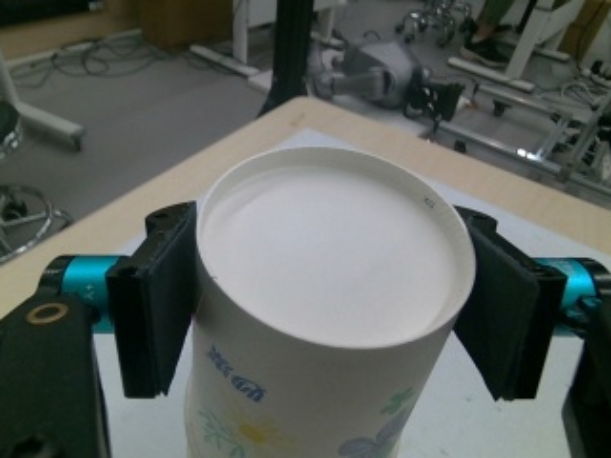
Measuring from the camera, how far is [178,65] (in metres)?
2.145

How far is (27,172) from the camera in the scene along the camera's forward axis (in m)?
1.367

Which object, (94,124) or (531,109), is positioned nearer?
(94,124)

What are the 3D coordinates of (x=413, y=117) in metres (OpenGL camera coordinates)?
(0.483, 0.504, -1.899)

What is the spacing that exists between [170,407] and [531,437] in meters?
0.224

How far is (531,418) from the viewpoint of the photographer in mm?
274

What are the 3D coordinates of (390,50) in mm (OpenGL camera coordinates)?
(379, 802, -1882)

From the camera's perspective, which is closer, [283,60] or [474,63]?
[283,60]

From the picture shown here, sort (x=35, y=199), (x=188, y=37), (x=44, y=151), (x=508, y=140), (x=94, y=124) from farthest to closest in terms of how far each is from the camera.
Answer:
(x=188, y=37) > (x=508, y=140) > (x=94, y=124) > (x=44, y=151) > (x=35, y=199)

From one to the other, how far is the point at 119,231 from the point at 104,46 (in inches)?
91.58

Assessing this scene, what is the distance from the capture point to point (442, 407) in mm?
272

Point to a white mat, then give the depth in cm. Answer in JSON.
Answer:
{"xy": [543, 237], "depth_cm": 41.4}

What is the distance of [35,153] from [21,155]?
4.4 centimetres

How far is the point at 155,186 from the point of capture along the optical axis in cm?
43.0

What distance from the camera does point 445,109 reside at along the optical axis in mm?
1802

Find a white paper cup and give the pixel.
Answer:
(323, 315)

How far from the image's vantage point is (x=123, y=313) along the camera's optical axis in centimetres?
7.0

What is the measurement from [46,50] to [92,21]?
0.301 metres

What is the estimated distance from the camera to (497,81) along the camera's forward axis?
235.8cm
